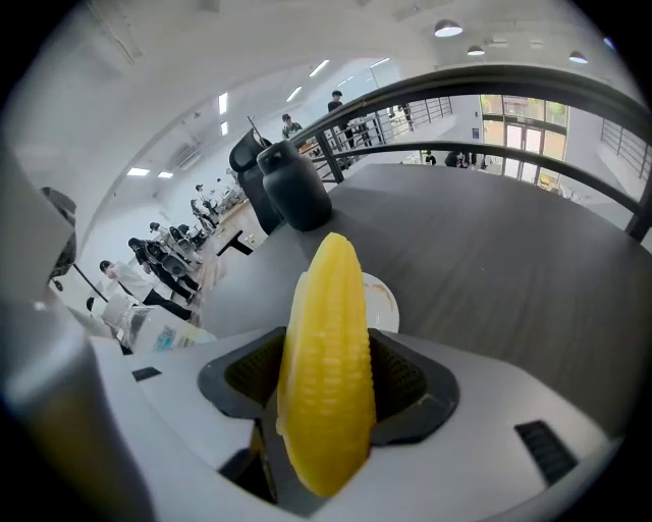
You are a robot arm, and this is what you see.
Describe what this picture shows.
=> A gripper holds a yellow corn cob over a dark tabletop with a white plate and a dark container, while people work in a bright, white-walled space behind.
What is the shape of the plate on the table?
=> Round
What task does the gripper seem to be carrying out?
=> Holding and moving a corn cob
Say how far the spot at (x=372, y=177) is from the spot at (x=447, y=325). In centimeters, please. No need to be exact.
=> 46
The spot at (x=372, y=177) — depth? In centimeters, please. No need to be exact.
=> 45
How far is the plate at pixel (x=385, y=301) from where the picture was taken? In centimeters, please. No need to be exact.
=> 19
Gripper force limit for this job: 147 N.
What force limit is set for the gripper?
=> The gripper force limit is 147 N.
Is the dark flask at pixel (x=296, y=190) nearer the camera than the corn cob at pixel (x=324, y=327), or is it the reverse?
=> corn cob
